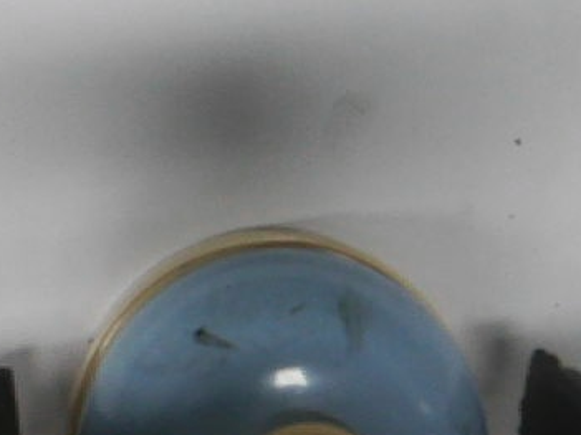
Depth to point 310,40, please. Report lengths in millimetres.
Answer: 140 millimetres
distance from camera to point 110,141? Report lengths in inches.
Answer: 5.3 inches
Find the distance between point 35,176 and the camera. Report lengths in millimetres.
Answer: 133 millimetres
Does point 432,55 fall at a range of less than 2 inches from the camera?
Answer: no
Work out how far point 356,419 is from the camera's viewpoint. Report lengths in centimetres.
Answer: 10.1 centimetres
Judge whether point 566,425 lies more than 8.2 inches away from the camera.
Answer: no
